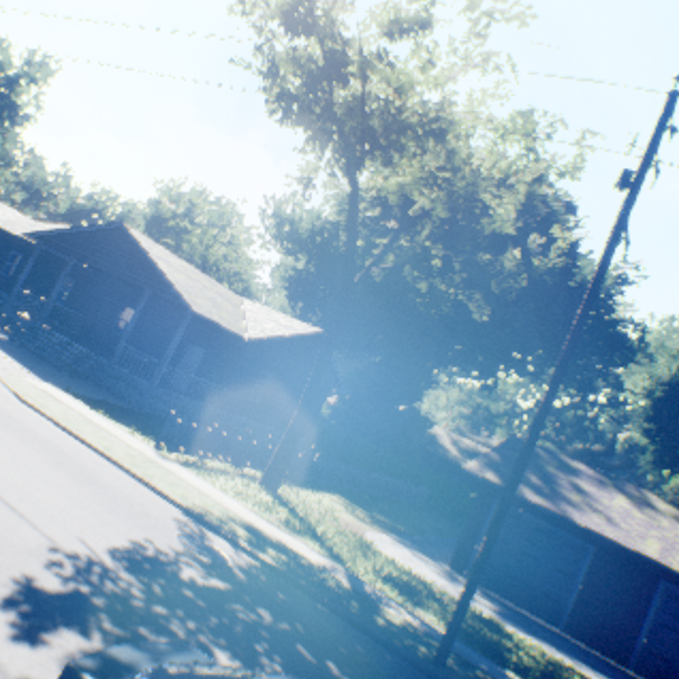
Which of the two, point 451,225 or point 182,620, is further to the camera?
point 451,225

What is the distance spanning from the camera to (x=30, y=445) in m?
14.1

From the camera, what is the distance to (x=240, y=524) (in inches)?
634

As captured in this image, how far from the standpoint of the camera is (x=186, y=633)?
30.1ft

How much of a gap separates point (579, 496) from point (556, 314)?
30.5 metres

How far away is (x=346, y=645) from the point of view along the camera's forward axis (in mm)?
11991

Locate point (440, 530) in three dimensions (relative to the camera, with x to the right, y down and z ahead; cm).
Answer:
(509, 985, 3761)

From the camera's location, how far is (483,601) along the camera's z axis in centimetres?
2282

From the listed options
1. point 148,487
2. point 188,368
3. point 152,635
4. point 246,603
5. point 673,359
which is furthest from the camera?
point 673,359

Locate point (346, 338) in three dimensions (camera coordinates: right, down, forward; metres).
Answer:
(0.30, -0.25, 49.76)

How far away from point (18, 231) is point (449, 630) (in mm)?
34778

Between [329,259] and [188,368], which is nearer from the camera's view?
[188,368]

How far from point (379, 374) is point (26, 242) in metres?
29.3

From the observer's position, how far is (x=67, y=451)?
49.7 ft

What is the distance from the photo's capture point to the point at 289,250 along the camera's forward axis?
51.0m

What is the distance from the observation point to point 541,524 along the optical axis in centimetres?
2539

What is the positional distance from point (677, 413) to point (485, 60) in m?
46.9

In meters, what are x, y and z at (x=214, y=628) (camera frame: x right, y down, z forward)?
(-1.79, 3.99, 9.78)

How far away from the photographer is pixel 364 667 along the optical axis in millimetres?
11401

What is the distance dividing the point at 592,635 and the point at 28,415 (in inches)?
752

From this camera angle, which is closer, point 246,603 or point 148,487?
point 246,603

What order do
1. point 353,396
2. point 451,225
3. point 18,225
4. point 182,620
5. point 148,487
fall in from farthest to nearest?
point 353,396, point 451,225, point 18,225, point 148,487, point 182,620

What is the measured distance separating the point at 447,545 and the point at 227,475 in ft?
46.2
